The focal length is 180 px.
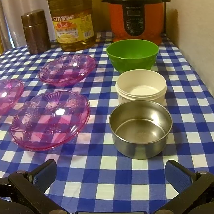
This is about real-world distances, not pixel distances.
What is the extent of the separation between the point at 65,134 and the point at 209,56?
0.42 m

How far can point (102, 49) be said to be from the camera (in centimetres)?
69.9

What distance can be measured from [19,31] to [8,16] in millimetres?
217

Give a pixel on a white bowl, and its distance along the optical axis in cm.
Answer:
(140,87), 46.6 cm

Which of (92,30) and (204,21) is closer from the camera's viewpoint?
(204,21)

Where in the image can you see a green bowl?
(132, 55)

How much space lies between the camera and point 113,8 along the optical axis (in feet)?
1.98

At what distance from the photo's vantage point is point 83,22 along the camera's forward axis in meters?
0.65

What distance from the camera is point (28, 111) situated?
0.43 metres

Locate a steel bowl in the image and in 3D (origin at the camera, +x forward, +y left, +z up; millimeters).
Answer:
(140, 127), at (361, -68, -41)

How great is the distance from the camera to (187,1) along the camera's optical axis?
19.92 inches

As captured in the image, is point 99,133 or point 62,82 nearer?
point 99,133

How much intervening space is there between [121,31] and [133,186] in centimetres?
55.6

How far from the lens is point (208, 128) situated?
34.0 centimetres

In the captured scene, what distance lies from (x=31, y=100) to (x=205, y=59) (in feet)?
1.61

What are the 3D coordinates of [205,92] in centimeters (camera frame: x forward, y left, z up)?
(43.1, -26.0, 4.1)

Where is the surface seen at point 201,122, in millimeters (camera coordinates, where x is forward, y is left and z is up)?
(355, -205, -32)

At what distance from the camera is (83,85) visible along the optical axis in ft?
1.68

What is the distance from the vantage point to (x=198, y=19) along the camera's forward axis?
45.3 cm

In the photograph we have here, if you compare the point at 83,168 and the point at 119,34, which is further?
the point at 119,34
